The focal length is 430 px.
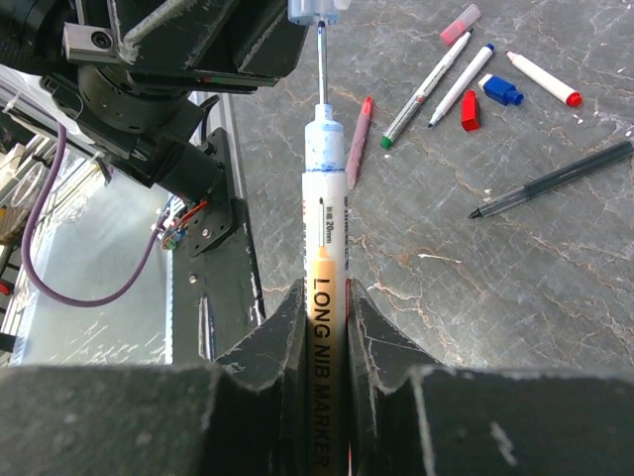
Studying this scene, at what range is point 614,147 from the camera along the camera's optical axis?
0.817 ft

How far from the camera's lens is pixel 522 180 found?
286 mm

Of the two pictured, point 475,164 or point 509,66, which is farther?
point 509,66

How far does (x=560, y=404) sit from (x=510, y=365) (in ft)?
0.771

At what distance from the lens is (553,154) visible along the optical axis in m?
0.281

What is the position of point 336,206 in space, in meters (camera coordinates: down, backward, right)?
(-0.008, -0.103, 0.005)

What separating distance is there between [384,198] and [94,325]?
16.95 inches

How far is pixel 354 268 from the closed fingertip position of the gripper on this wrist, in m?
0.197

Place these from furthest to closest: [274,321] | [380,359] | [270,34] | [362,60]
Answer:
[362,60], [270,34], [274,321], [380,359]

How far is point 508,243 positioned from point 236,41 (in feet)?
0.687

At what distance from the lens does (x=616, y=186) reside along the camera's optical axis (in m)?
0.246

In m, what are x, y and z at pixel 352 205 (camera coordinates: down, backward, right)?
(-0.028, -0.378, 0.031)

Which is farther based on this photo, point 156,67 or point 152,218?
point 152,218

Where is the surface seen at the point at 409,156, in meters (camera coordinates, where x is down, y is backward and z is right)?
(-0.069, -0.361, 0.079)

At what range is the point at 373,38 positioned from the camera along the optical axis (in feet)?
1.568

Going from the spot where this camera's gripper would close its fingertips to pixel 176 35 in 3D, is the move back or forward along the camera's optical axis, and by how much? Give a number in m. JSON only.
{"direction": "back", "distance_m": 0.019}

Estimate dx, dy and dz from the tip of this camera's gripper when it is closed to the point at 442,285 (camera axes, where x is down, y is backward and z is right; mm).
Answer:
(15, -140, 81)

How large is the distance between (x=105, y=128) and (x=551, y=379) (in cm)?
29.7

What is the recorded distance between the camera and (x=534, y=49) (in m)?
0.330

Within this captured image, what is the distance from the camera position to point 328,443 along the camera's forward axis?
0.103 m

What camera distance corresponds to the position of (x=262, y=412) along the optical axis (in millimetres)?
50

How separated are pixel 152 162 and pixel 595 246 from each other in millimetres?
407

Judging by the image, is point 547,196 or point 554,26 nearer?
point 547,196

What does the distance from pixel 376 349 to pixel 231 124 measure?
0.551 m

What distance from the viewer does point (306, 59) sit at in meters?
0.548

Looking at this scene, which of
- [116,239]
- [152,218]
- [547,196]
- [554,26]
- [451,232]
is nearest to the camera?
[547,196]

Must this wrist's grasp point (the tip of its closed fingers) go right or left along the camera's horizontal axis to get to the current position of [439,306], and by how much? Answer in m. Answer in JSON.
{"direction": "right", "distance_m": 0.078}
